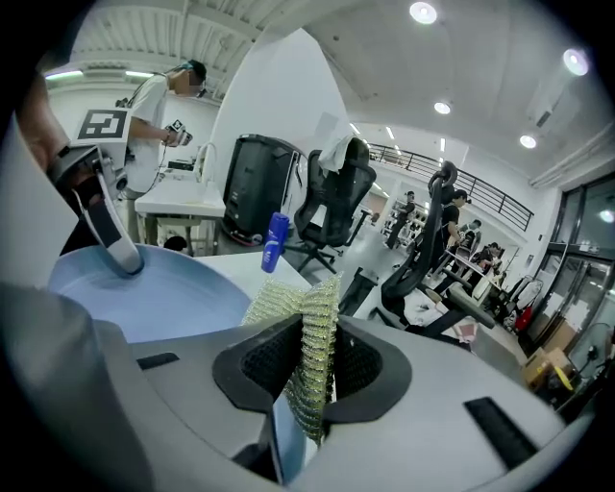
### How far away from the viewer does point 319,211 sit? Use cm.
107.4 centimeters

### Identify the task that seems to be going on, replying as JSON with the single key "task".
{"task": "cleaning a blue dish with a scrubber"}

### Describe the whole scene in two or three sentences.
A gripper in the foreground holds a shiny, yellowish-green textured scrubber, with a light blue dish beside it and a blue can-shaped item on a white surface beyond. Behind them is a bright, white-walled workspace with black office chairs, desks and several people. Large windows and cardboard boxes are on the right, and a railing runs along an upper level.

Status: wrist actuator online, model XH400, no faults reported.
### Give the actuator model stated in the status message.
XH400

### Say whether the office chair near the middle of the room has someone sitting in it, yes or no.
No, it's empty.

### is the scrubber at 309,351 nearer to camera compared to point 210,149
Reply YES or NO.
YES

### I'm trying to figure out how much farther back point 394,125 is than point 265,258. Any idea? Use cm.
384.1 centimeters

### Seen from the camera, which is farther off, point 255,130 or point 359,288?
Point 255,130

